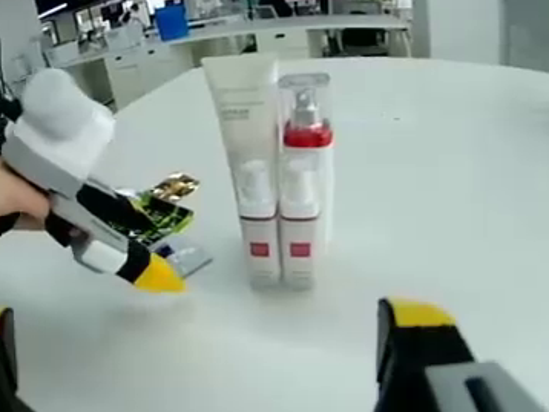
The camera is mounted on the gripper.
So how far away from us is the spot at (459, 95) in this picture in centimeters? 64.5 centimetres
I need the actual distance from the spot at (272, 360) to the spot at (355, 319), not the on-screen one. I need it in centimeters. 7.3 centimetres
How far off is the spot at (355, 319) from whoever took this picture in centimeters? 24.6 centimetres
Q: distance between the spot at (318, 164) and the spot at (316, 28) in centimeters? 236.3 centimetres
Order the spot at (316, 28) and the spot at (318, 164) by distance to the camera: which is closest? the spot at (318, 164)
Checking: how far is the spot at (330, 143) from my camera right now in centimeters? 23.8 centimetres
